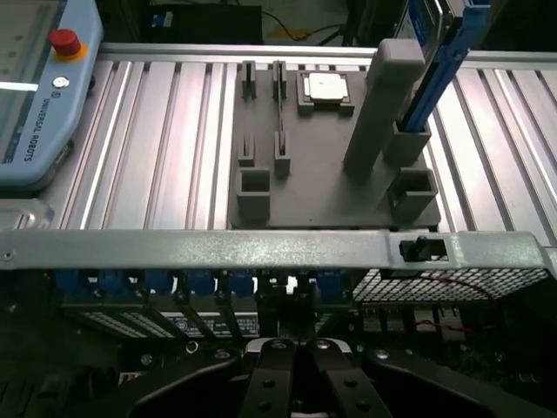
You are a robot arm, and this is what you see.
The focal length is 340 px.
Work out how far the surface at (x=305, y=25) is from the camera's viewpoint. Give it in millimeters.
1607 millimetres
How far apart, point to point, are the surface at (x=277, y=165) and the surface at (x=539, y=203) (millimeters)?
279 millimetres
Tell me the distance from the viewpoint to the surface at (x=167, y=280). Give it in millimeters.
161 millimetres
how far apart the surface at (x=305, y=25) and the surface at (x=271, y=382)
Give it in millimeters.
1785 millimetres
Say which is more distant from the camera: the surface at (x=539, y=203) or the surface at (x=538, y=87).
The surface at (x=538, y=87)
